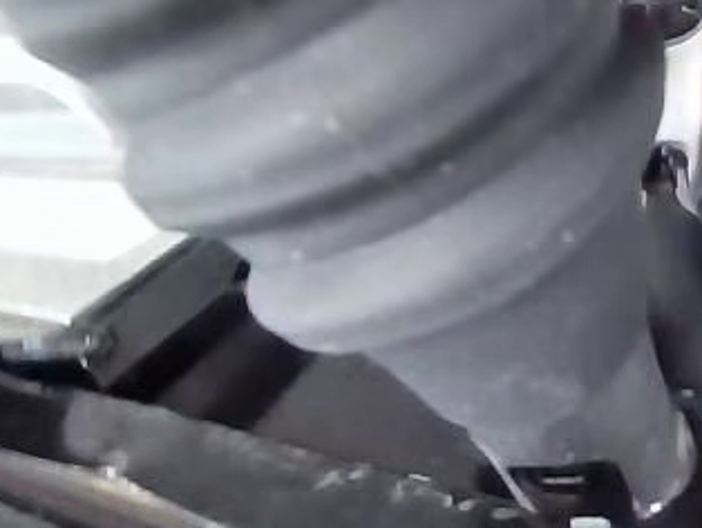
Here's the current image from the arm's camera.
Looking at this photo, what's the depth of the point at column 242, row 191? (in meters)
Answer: It's about 0.046 m away.
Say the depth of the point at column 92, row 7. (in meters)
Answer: 0.042 m.
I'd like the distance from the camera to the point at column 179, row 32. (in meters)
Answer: About 0.043 m.
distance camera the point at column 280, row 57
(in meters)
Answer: It's 0.044 m away.
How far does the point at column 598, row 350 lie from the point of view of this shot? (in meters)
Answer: Roughly 0.059 m.
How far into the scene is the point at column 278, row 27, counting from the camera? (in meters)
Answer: Roughly 0.043 m.
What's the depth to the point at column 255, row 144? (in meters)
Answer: Depth: 0.045 m.
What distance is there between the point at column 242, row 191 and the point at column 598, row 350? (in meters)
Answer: Close to 0.034 m.
